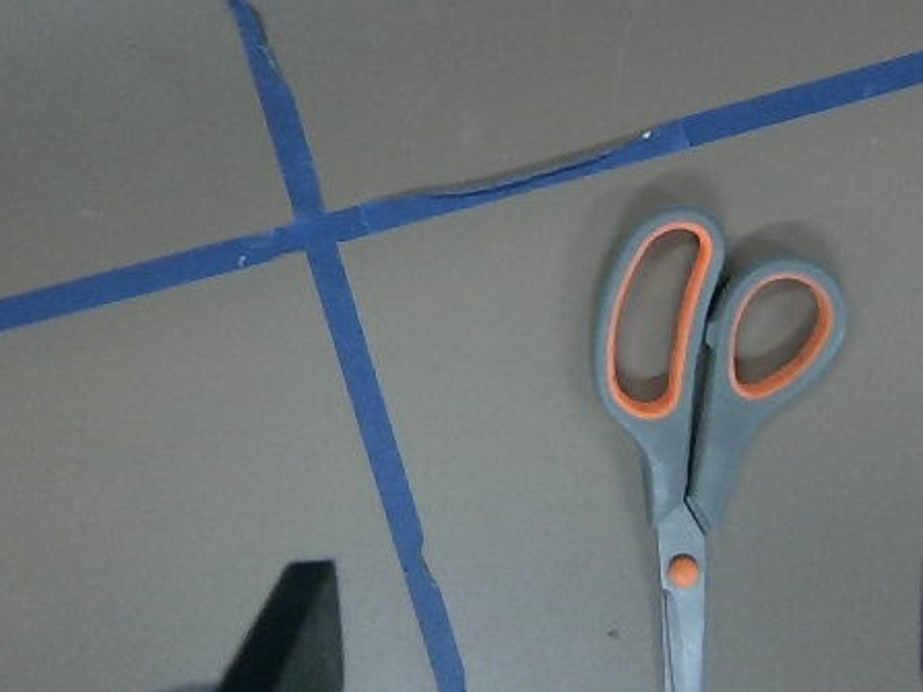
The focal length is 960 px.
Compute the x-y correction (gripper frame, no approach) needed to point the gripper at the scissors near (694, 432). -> Shift 3.2 cm to the right and 2.3 cm down.
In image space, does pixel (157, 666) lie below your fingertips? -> Yes.
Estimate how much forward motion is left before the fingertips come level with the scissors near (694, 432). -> 14.8 cm more.
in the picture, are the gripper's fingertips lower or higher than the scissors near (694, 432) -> The gripper's fingertips are lower in the picture.
